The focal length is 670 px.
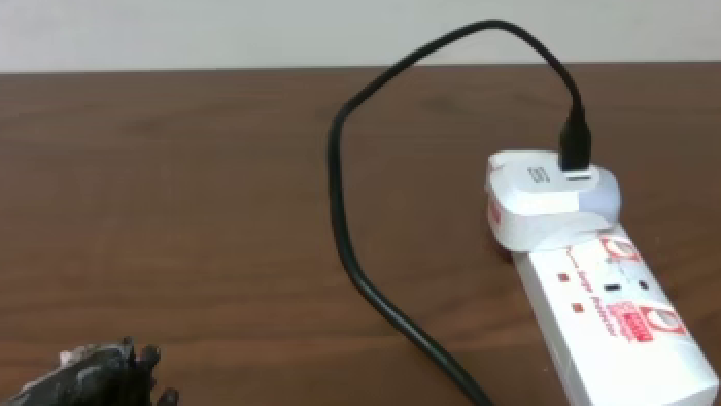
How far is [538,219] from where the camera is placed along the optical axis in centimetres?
34.1

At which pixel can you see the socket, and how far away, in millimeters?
(619, 334), 295 millimeters

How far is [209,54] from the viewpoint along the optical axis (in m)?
0.611

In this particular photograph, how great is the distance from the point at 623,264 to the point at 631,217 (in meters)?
0.088

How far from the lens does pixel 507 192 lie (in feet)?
1.142

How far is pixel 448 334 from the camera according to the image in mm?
333

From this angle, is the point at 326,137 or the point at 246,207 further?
the point at 326,137

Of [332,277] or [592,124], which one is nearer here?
[332,277]

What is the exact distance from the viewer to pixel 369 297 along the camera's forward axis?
1.175 feet

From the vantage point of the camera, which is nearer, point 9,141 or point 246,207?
point 246,207

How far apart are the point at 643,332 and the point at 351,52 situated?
40.1cm

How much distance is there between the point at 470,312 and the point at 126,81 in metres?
0.397

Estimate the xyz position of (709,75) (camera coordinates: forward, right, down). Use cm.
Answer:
(60.2, 34.0, -12.4)

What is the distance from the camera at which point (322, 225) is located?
1.368 feet

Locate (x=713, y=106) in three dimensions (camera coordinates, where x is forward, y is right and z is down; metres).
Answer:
(0.544, 0.310, -0.084)

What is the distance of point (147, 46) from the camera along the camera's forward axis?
60.6 centimetres

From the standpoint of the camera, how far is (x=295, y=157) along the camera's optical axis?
48.7 centimetres

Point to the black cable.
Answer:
[408, 326]

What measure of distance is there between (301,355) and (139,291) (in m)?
0.102
